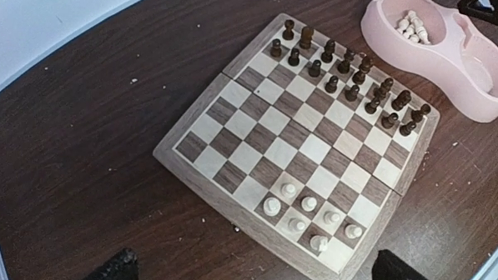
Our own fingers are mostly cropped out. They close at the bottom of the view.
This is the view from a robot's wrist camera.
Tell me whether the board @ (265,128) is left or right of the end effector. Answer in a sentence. With the gripper as reference, the board @ (265,128) sits to the right.
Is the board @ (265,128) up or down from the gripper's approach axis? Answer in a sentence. To aim directly at the board @ (265,128), the end effector must shift, in its own frame, down.
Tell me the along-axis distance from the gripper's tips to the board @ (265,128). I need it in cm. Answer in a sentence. Projected onto the approach axis, the distance from the fingertips to the board @ (265,128) comes to 25.0 centimeters.
